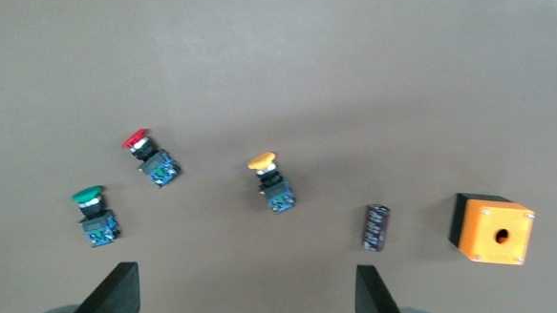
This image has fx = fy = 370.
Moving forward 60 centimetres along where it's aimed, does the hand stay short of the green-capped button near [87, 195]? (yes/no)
no
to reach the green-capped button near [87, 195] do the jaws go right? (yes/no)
no
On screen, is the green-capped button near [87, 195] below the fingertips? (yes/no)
no
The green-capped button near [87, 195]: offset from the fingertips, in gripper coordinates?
24.3 centimetres to the left, 5.5 centimetres down, 33.7 centimetres forward
